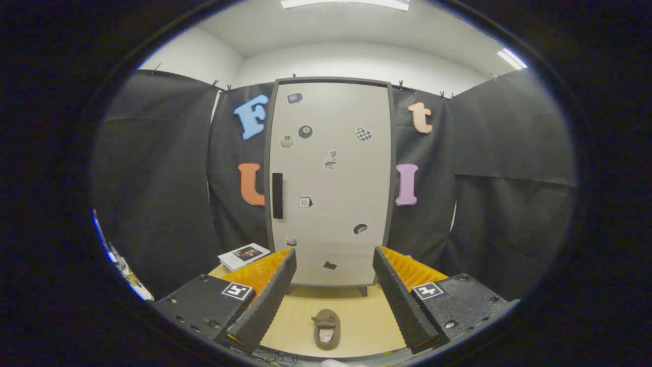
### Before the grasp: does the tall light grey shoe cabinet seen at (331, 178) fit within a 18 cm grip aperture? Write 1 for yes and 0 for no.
0

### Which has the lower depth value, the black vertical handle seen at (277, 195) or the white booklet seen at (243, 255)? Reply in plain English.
Of the black vertical handle seen at (277, 195) and the white booklet seen at (243, 255), the lower depth value goes to the black vertical handle.

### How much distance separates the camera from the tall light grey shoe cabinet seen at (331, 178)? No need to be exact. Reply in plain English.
The depth at the tall light grey shoe cabinet seen at (331, 178) is 44 cm.

